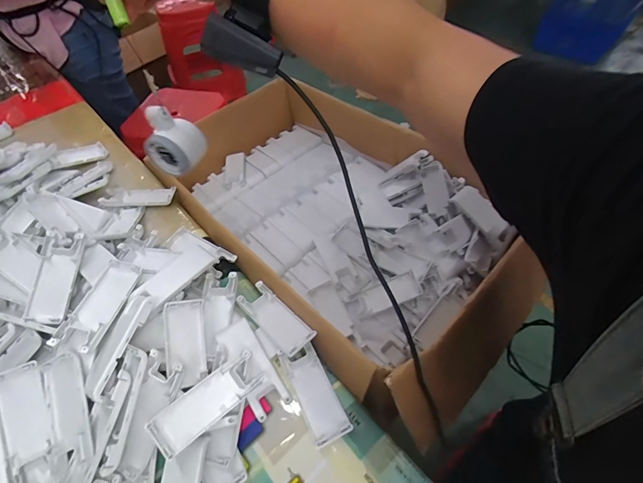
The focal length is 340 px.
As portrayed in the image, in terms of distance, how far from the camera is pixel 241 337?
0.37 m

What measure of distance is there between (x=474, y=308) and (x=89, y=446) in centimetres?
39.1

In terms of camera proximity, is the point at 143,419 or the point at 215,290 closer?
the point at 143,419

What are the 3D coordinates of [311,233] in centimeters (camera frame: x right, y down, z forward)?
(-1.7, -1.4, 57.2)

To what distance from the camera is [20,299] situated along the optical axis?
1.273 feet

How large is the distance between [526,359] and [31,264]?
4.135ft

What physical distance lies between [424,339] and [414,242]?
13.5 cm

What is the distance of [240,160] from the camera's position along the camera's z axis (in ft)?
2.35

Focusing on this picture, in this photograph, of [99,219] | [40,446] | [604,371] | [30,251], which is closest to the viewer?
[604,371]

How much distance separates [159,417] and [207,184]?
0.49m

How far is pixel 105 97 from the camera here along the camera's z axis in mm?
1018

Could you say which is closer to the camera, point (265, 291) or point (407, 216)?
point (265, 291)

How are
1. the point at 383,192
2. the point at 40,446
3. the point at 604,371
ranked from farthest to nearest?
the point at 383,192 → the point at 40,446 → the point at 604,371

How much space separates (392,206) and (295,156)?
286 mm

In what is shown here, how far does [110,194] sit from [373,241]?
414 millimetres

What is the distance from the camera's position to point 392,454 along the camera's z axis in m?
0.33

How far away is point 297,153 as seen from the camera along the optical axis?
0.75 metres

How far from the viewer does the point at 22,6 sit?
768mm

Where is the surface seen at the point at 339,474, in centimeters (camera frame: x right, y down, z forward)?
(1.7, 21.6, 32.0)

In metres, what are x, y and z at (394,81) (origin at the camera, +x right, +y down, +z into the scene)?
(0.066, -0.145, 0.310)

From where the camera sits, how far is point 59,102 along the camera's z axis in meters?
0.73

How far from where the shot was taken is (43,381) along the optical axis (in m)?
0.33

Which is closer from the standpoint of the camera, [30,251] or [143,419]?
[143,419]
